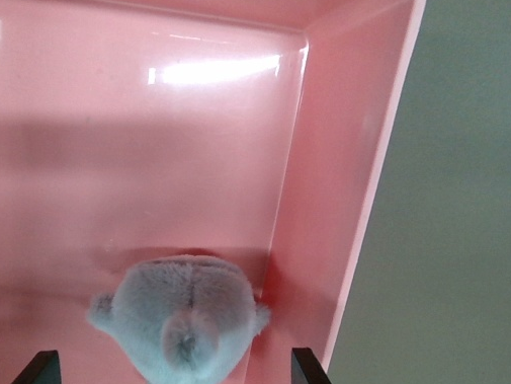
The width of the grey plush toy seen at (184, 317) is 81 mm.
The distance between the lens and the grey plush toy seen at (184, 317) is 193 mm.
